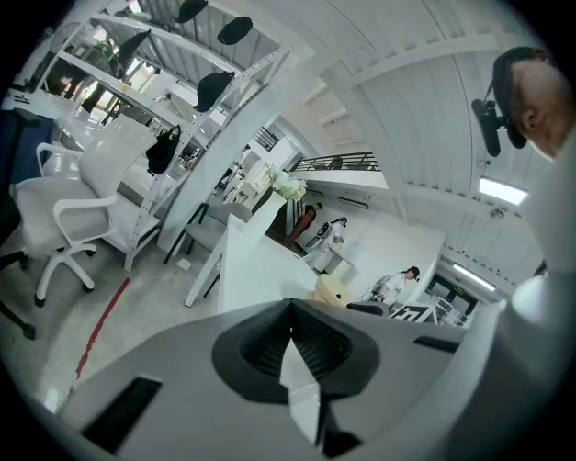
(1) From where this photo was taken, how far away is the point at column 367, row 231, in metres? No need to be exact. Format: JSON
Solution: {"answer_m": 3.4}
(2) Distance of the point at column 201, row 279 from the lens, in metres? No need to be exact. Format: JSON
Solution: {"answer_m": 0.8}
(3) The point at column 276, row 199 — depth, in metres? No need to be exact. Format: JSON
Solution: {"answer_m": 0.6}
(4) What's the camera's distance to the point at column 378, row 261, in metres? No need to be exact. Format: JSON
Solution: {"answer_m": 2.8}
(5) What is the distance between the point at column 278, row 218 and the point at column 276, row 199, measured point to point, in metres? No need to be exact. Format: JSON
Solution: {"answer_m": 3.8}
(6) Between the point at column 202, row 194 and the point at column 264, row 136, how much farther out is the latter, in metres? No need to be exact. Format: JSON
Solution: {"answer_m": 4.6}
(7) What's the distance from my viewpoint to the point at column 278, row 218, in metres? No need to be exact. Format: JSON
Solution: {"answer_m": 4.3}
